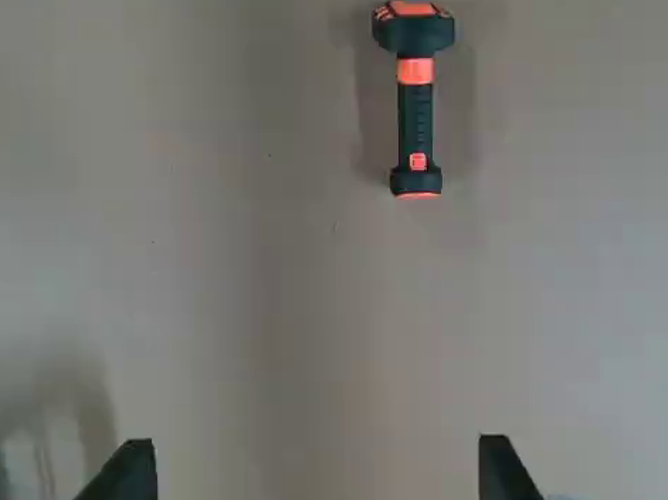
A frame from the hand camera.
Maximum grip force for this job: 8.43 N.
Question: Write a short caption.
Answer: A gripper's view of a dark, orange-accented handheld device on a plain surface.

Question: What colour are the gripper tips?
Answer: Black

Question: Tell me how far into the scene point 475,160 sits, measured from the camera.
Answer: 22.0 inches.

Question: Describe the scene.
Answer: A dark tool-like object with orange accents, shaped like a flashlight with a wide head, lies on a plain greyish surface. Two dark gripper fingertips show at the bottom edge, and a blurry shadow falls at the lower left.

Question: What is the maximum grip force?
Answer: 8.43 N

